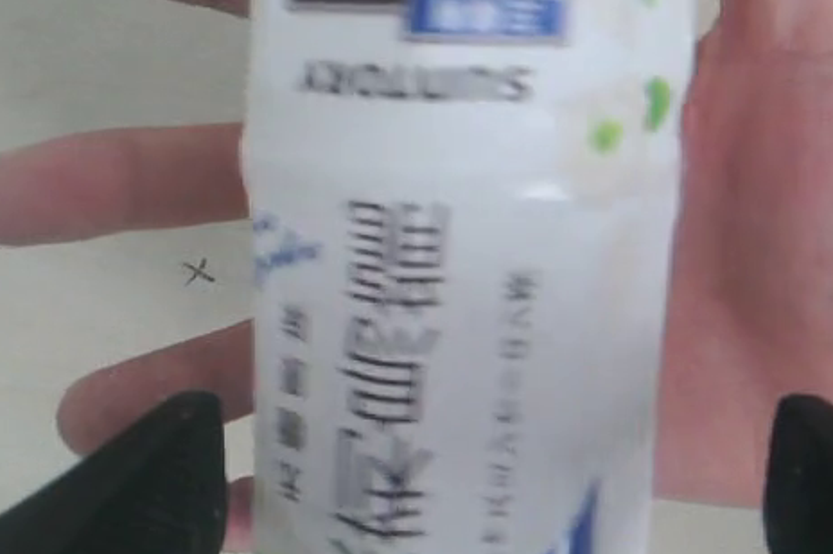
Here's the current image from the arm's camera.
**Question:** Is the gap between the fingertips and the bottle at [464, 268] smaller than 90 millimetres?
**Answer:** Yep.

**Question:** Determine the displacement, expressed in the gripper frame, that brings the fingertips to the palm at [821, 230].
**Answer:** Right: 46 millimetres, up: 26 millimetres, forward: 18 millimetres.

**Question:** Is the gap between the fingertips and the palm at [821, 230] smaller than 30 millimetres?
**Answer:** Nope.

